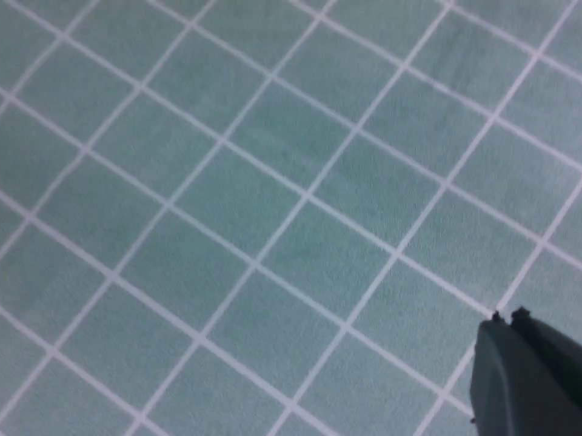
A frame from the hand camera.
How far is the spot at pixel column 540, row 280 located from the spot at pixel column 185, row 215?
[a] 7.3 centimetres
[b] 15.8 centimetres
[b] 15.8 centimetres
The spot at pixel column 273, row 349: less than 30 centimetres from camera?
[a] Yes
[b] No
[a] Yes
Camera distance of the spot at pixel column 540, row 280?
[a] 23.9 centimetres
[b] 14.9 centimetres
[a] 23.9 centimetres
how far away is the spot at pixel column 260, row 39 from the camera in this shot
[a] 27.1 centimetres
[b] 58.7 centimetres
[a] 27.1 centimetres
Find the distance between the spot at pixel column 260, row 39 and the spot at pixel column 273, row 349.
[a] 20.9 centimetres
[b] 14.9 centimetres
[b] 14.9 centimetres
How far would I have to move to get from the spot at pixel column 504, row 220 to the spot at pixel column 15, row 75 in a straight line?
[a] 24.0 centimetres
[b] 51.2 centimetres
[a] 24.0 centimetres
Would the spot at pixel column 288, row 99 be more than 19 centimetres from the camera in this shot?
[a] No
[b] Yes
[b] Yes
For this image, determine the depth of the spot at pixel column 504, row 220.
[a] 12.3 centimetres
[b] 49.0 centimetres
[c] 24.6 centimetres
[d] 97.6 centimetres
[c] 24.6 centimetres
